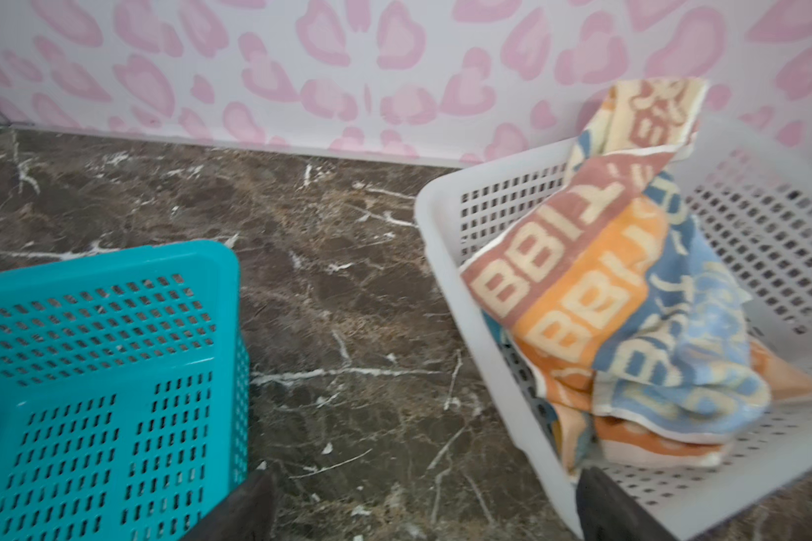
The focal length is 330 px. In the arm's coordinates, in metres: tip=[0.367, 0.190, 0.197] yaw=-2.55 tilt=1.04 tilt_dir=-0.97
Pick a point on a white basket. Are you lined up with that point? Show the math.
White basket: pixel (808, 246)
Spot straight below the gripper: (426, 514)
Gap right in the image ~ 0.353 m
Gap up in the image ~ 0.193 m
Image right, in the arm's axes = (cos(yaw), sin(yaw)) = (cos(-2.55), sin(-2.55)) = (-0.830, -0.558)
Image up, in the arm's axes = (-sin(yaw), cos(yaw)) = (0.558, -0.830)
Move = gap right * image right + gap up * image up = 0.353 * (-0.830, -0.558) + 0.193 * (0.558, -0.830) = (-0.185, -0.357) m
Target = tip + move = (0.367, 0.190) + (-0.185, -0.357) = (0.182, -0.167) m
Length of the move = sqrt((-0.185)**2 + (-0.357)**2) = 0.402 m
Lined up (within 0.02 m)? 0.402 >= 0.02, so no
